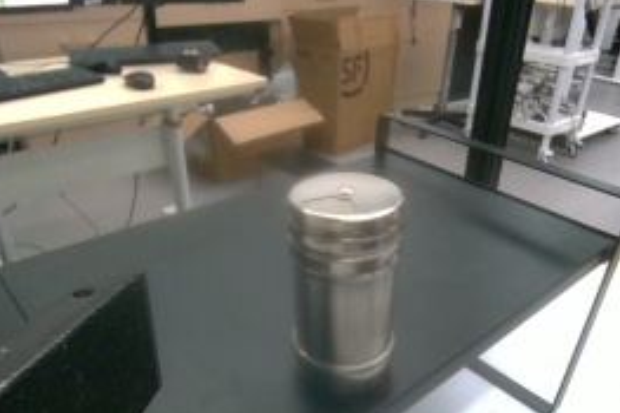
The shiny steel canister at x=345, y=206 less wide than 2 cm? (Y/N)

N

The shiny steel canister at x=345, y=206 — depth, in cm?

I'd say 16.9 cm.

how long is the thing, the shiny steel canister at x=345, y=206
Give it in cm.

Approximately 7.8 cm.

